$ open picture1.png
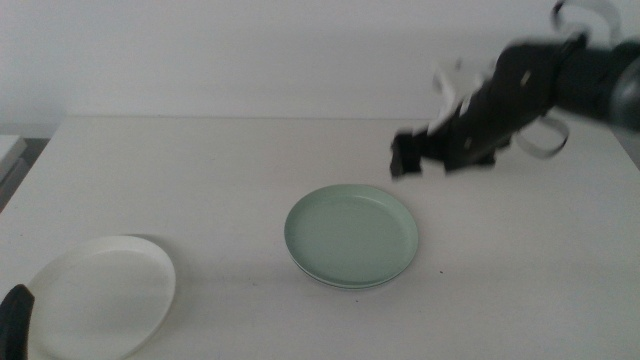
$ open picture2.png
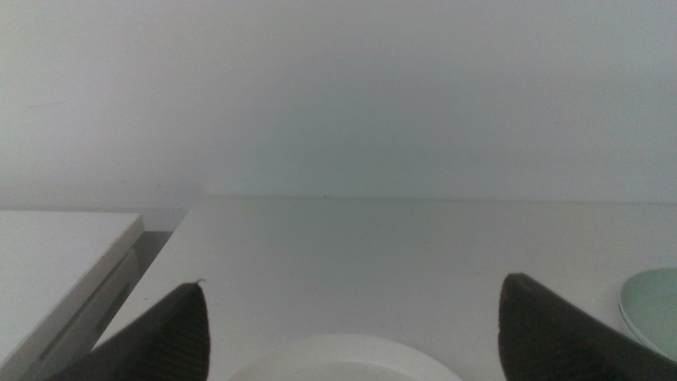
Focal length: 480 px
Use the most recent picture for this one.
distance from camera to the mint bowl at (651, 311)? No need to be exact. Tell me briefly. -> Around 0.43 m.
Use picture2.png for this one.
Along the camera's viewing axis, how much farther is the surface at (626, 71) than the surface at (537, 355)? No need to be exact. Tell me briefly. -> Depth difference is 0.48 m.
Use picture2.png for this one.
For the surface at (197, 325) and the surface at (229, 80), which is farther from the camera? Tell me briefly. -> Probably the surface at (229, 80).
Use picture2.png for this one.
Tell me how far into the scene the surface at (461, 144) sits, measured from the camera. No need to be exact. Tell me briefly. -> About 0.62 m.
